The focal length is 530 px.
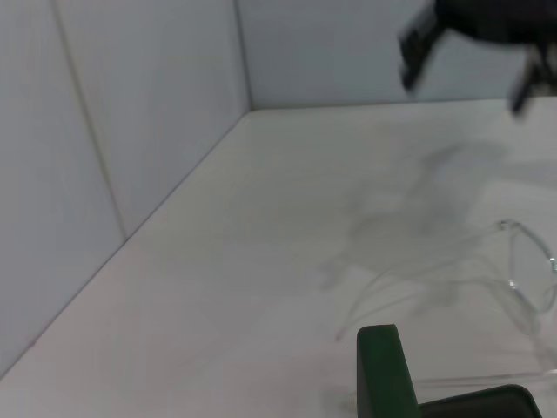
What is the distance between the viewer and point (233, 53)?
2.494 feet

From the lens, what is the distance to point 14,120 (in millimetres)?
381

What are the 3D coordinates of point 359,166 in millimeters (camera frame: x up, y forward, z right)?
(51, 601, 98)

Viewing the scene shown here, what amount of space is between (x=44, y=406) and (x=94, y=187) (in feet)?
0.623

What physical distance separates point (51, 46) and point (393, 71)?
48.2cm

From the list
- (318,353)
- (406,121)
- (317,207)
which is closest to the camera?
(318,353)

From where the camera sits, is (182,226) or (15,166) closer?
(15,166)

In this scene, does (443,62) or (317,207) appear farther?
(443,62)

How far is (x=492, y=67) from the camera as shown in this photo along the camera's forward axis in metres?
0.720

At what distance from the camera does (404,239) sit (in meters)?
0.461

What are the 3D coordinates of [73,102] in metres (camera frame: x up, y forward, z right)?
(0.090, 0.440, -0.164)

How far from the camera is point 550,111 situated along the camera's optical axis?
0.669 m

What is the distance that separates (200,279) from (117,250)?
0.346 ft

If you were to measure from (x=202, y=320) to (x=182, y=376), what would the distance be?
0.054 m

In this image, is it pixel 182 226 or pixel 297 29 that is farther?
pixel 297 29

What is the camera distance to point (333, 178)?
58.3 cm

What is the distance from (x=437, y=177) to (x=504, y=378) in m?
0.273

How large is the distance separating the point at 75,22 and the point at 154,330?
10.28 inches

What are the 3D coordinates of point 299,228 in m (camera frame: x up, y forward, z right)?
(-0.016, 0.499, 0.026)

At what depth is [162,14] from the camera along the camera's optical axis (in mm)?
572

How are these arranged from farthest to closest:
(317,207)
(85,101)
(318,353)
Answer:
1. (317,207)
2. (85,101)
3. (318,353)

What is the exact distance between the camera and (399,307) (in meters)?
0.385

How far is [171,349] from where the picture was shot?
1.241 feet
